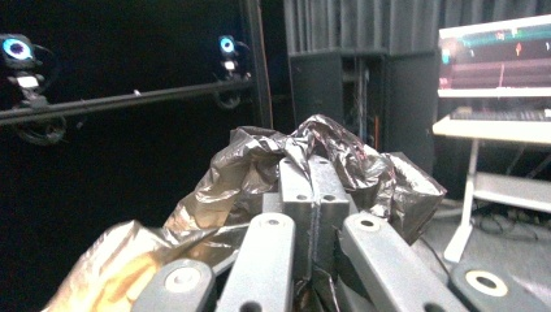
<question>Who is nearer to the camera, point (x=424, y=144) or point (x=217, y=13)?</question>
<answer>point (x=217, y=13)</answer>
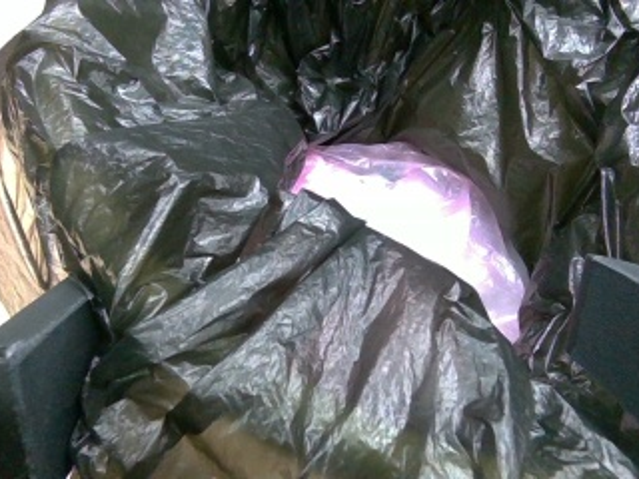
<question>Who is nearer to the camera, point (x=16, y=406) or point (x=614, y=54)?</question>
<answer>point (x=16, y=406)</answer>
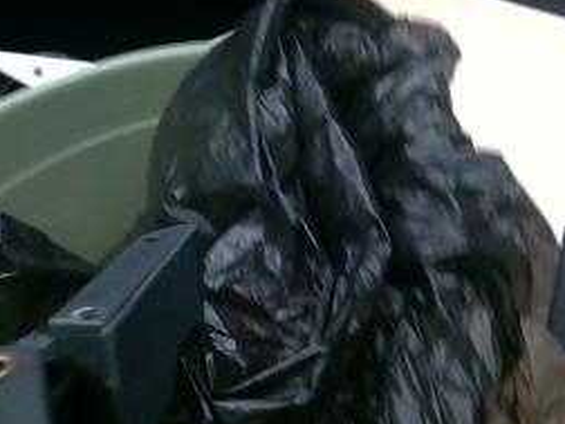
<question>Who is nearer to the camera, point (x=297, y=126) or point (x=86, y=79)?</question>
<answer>point (x=297, y=126)</answer>
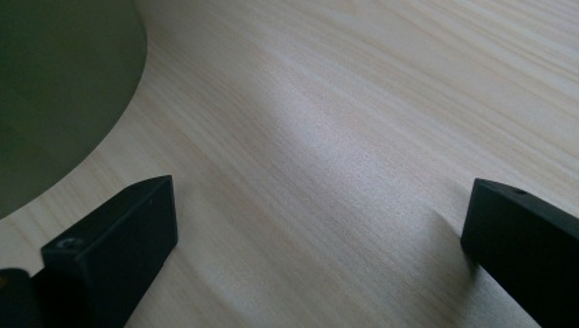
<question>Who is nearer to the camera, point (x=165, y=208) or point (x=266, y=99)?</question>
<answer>point (x=165, y=208)</answer>
